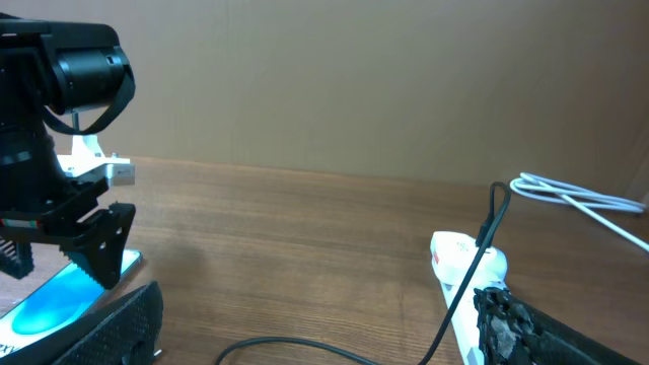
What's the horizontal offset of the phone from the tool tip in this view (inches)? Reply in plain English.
Close to 10 in to the left.
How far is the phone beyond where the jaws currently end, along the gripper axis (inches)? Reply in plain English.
Roughly 7 in ahead of the tips.
